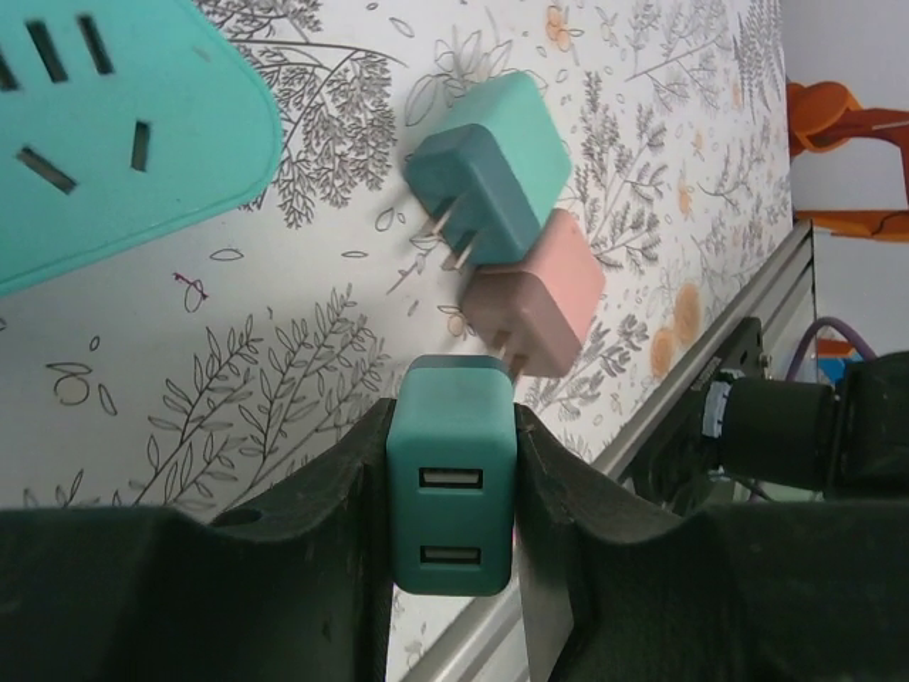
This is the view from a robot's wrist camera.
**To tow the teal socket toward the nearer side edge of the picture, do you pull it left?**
yes

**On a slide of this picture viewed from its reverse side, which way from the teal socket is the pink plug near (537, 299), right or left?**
left

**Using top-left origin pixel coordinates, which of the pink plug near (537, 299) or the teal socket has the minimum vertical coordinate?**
the teal socket

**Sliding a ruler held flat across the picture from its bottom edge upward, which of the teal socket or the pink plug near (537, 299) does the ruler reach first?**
the pink plug

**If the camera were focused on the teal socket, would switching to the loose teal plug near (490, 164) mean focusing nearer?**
no

